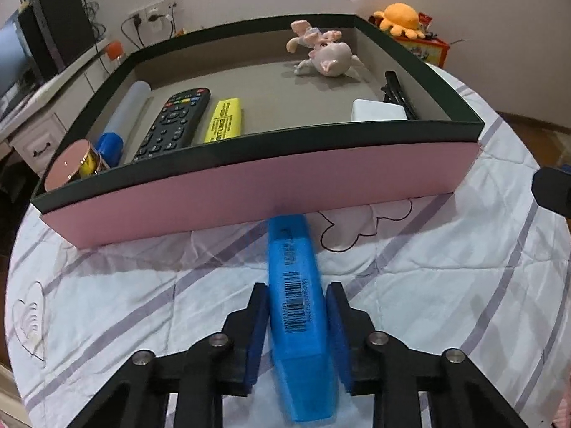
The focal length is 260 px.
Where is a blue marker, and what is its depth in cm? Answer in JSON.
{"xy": [306, 380], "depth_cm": 9.1}
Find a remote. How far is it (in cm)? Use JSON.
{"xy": [175, 126], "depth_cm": 17.3}
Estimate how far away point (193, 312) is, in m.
0.12
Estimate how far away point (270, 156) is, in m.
0.11
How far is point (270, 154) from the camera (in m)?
0.11
